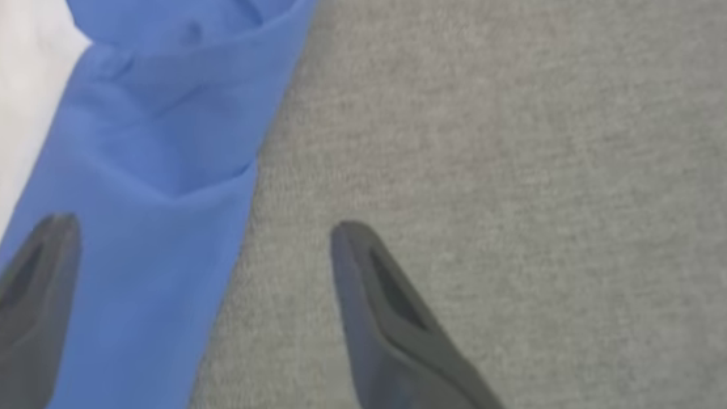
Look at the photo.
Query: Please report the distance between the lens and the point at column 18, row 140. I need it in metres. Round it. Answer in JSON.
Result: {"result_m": 0.16}
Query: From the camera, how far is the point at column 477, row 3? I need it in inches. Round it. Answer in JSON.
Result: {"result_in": 8}
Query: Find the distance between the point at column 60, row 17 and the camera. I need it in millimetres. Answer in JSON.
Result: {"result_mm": 176}
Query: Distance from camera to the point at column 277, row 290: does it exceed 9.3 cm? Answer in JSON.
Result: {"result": true}
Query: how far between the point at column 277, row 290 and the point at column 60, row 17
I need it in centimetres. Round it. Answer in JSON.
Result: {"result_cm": 10}
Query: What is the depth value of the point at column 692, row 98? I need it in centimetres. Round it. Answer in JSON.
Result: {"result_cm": 19}
